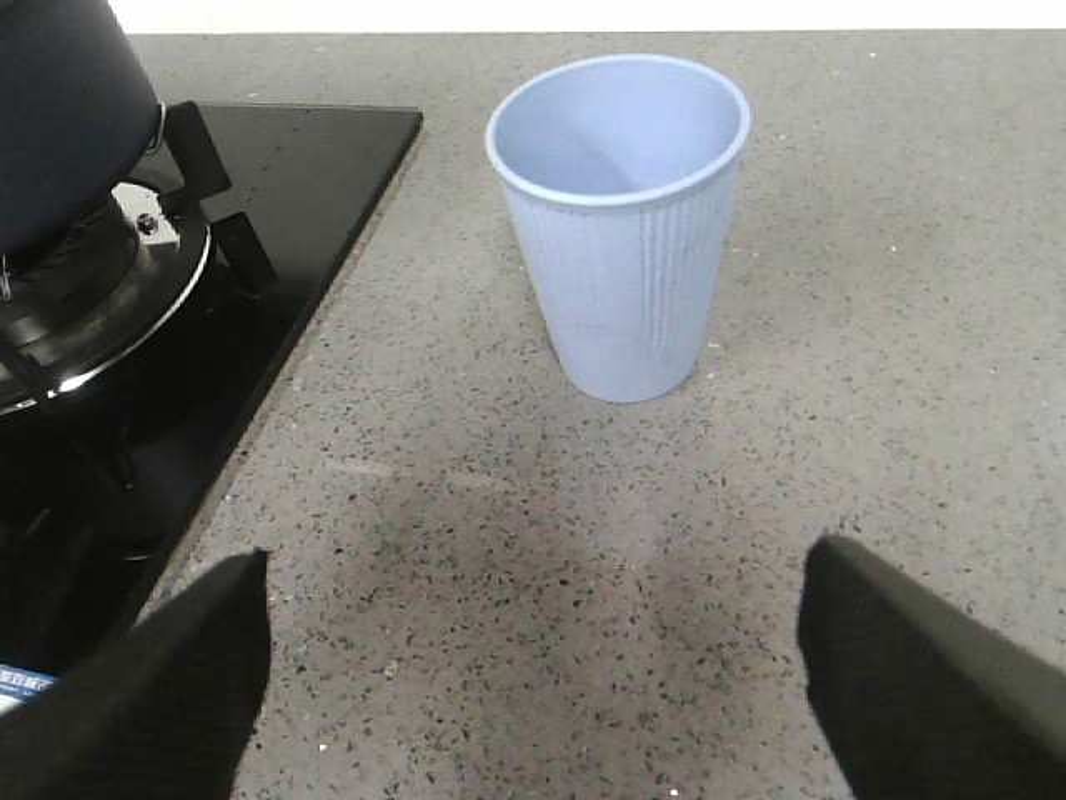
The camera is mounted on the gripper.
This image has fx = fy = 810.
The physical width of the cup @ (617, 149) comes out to 0.07 m.
